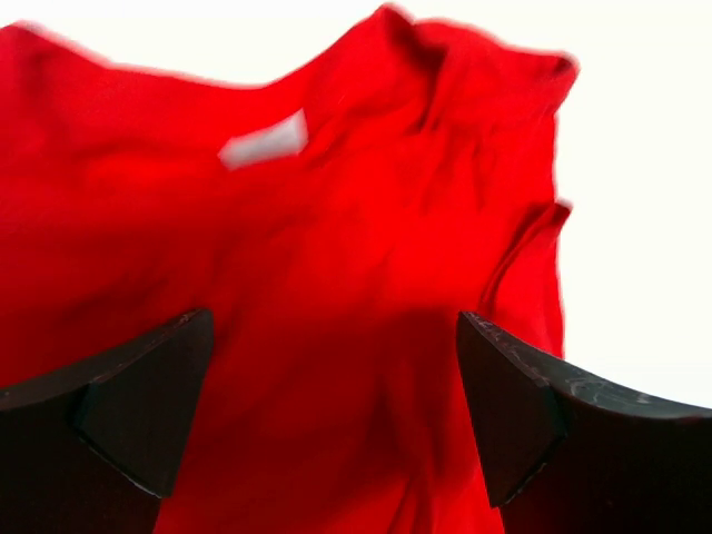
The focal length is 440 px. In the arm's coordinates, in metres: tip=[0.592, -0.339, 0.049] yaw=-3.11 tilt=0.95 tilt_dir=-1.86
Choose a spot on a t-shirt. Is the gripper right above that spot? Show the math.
T-shirt: at (342, 205)
Spot straight below the gripper: (314, 315)
Gap right in the picture: about 0.011 m
Gap up in the picture: about 0.043 m
Picture right, in the arm's axes = (cos(yaw), sin(yaw)) = (cos(-3.11), sin(-3.11)) = (-1.000, -0.032)
Picture up, in the arm's axes = (-sin(yaw), cos(yaw)) = (0.032, -1.000)
Move = gap right * picture right + gap up * picture up = 0.011 * (-1.000, -0.032) + 0.043 * (0.032, -1.000) = (-0.010, -0.043) m
New position = tip + move = (0.592, -0.339) + (-0.010, -0.043) = (0.582, -0.382) m
Length of the move = sqrt((-0.010)^2 + (-0.043)^2) = 0.044 m
Lined up (within 0.02 m)? 0.044 >= 0.02, so no
